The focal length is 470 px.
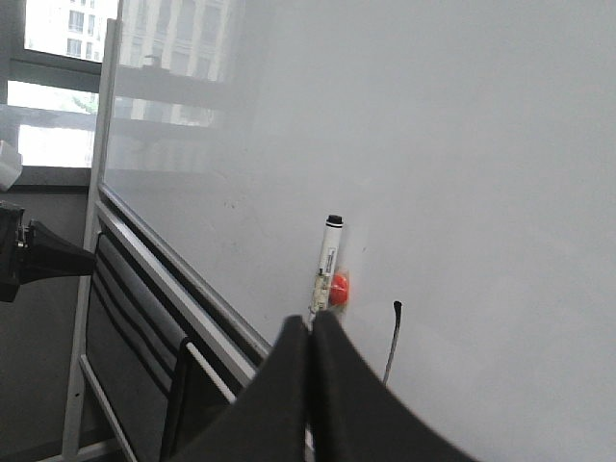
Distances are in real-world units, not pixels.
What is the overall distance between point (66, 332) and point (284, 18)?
90.6 centimetres

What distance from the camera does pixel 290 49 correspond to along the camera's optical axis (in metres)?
0.490

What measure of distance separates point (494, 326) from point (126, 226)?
71.5 cm

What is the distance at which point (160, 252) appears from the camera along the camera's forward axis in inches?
29.67

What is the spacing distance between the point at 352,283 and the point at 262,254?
0.141 meters

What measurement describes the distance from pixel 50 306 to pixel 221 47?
747mm

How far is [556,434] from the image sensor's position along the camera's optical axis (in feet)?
0.987

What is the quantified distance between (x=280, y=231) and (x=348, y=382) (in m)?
0.430

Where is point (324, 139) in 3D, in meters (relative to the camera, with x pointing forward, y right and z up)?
(0.452, 0.013, 0.079)

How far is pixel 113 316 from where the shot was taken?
0.889m

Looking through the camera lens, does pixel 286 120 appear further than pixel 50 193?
No

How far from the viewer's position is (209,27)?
0.617m

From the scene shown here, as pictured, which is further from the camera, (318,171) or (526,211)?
(318,171)

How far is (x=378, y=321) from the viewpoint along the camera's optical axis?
1.342 ft

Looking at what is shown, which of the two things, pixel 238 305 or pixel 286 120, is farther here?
pixel 238 305

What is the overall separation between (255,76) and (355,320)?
11.67 inches

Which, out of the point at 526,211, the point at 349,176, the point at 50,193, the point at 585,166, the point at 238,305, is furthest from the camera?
the point at 50,193

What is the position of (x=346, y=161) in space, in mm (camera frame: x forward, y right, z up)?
(430, 32, 55)

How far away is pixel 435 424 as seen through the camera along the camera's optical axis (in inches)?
14.55

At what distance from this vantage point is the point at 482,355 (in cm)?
33.7

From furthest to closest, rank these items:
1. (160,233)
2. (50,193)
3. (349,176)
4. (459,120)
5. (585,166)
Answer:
(50,193), (160,233), (349,176), (459,120), (585,166)

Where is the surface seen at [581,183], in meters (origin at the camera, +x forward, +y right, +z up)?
(0.284, 0.162, 0.022)

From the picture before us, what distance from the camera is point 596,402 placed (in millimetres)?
283
